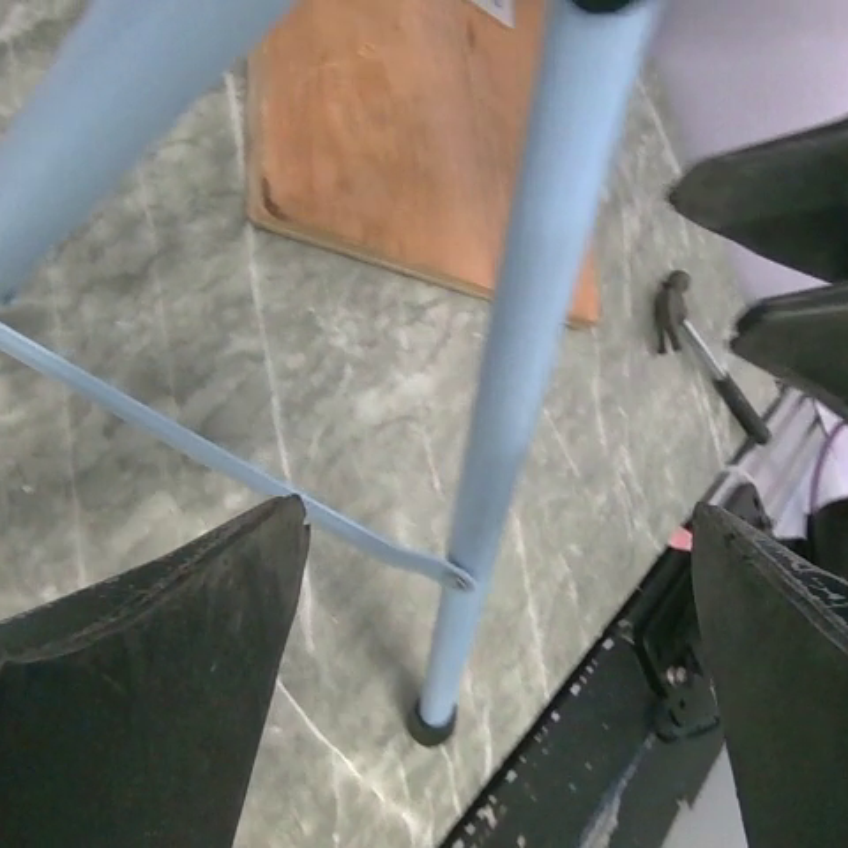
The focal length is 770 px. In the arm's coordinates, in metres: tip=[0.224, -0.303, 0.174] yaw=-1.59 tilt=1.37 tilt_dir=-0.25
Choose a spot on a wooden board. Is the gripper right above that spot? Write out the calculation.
Wooden board: pixel (391, 80)
Going straight down, the gripper lands at: (142, 598)
Gap right in the image ≈ 0.058 m
Gap up in the image ≈ 0.253 m
Image right, in the arm's axes = (cos(yaw), sin(yaw)) = (cos(-1.59), sin(-1.59)) = (-0.019, -1.000)
Image up, in the arm's axes = (-sin(yaw), cos(yaw)) = (1.000, -0.019)
Move = gap right · image right + gap up · image up = 0.058 · (-0.019, -1.000) + 0.253 · (1.000, -0.019) = (0.252, -0.063) m
Goal = tip + move = (0.224, -0.303) + (0.252, -0.063) = (0.476, -0.366) m
Length of the move = √(0.252² + (-0.063)²) = 0.260 m
Lined up (within 0.02 m)? 0.260 ≥ 0.02, so no
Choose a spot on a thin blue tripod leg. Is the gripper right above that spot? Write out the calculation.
Thin blue tripod leg: pixel (594, 43)
Going straight down, the gripper lands at: (142, 598)
Gap right in the image ≈ -0.050 m, ignoring height (the point only appears right of the landing spot because of the viewpoint)
Gap up in the image ≈ 0.038 m
Image right, in the arm's axes = (cos(yaw), sin(yaw)) = (cos(-1.59), sin(-1.59)) = (-0.019, -1.000)
Image up, in the arm's axes = (-sin(yaw), cos(yaw)) = (1.000, -0.019)
Move = gap right · image right + gap up · image up = -0.050 · (-0.019, -1.000) + 0.038 · (1.000, -0.019) = (0.039, 0.049) m
Goal = tip + move = (0.224, -0.303) + (0.039, 0.049) = (0.263, -0.254) m
Length of the move = √(0.039² + 0.049²) = 0.063 m
Lined up (within 0.02 m)? 0.063 ≥ 0.02, so no
